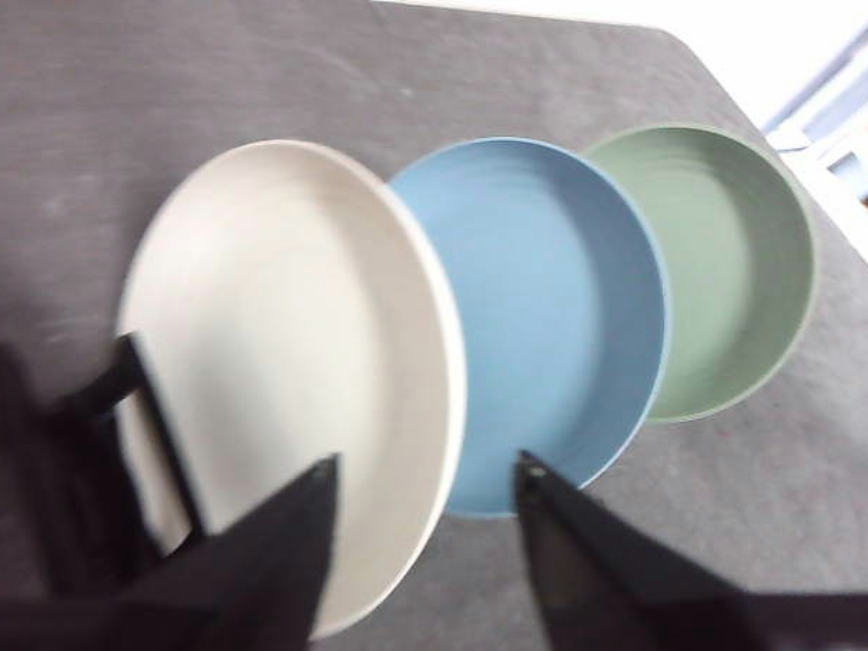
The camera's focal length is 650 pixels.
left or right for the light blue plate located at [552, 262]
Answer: Right
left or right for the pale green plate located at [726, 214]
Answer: Right
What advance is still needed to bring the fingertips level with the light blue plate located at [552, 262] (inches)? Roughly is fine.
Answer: 9 inches
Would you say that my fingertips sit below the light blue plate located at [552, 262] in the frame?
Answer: Yes
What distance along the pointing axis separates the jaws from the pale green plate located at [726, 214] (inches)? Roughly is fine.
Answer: 13 inches
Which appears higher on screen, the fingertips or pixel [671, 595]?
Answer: The fingertips
